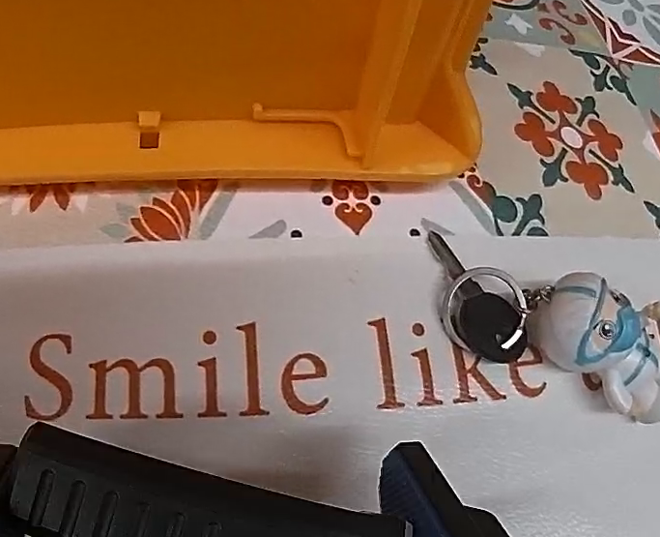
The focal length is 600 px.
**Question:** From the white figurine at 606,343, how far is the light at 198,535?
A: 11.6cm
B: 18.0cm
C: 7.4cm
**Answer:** A

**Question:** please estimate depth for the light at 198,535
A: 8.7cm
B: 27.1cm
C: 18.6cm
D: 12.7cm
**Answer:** A

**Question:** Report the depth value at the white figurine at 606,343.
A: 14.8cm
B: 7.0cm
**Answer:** A

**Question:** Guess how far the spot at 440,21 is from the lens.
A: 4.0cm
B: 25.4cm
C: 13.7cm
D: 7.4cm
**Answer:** C

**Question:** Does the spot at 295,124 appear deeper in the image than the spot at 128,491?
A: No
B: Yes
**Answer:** B

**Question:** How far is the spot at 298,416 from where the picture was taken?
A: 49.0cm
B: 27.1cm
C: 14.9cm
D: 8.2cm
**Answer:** C

